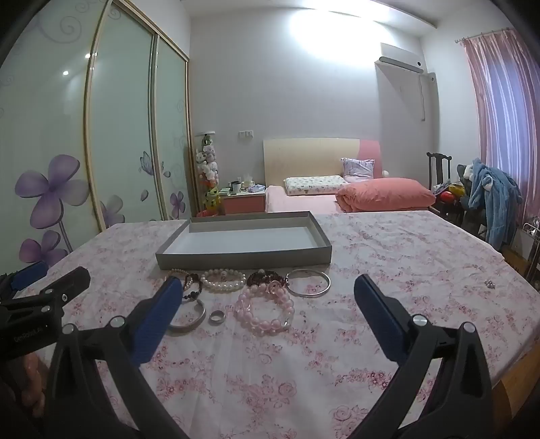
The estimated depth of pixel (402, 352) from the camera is 5.3 cm.
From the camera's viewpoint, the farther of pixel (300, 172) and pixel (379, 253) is pixel (300, 172).
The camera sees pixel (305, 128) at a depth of 227.1 cm.
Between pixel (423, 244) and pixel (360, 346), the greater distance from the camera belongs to pixel (423, 244).
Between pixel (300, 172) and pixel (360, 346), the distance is 230.7 cm.
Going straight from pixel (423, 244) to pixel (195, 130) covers 253.2 cm.
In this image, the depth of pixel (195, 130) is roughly 225.7 cm.
